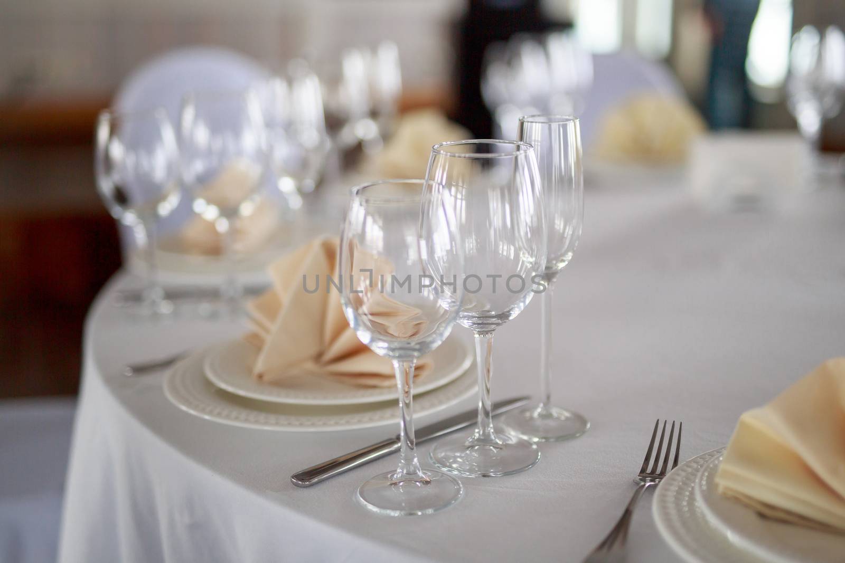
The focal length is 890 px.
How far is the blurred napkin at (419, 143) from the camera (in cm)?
197.9
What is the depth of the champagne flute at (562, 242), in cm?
88.8
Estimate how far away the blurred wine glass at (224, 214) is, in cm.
128.5
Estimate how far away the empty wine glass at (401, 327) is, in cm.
71.0
